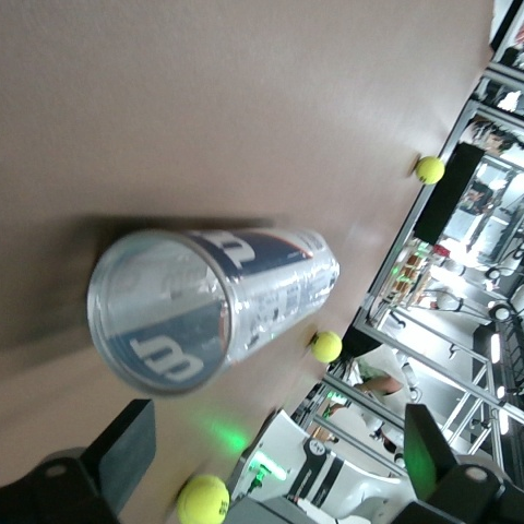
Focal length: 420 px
Looking down the gripper's axis, how far ahead of the tips is the printed tennis ball at 202,499? A rough figure will do. 34 centimeters
How far above or below the gripper's pointing line does the can sit in the in-hand camera? A rough figure will do. Up 4 centimeters
how far ahead along the gripper direction is the can
A rough figure will do. 4 centimeters
For alignment with the can, is a left correction of the hand required? Reply YES or NO. YES
Relative to the hand, does the printed tennis ball at 202,499 fall on the left or right? Left
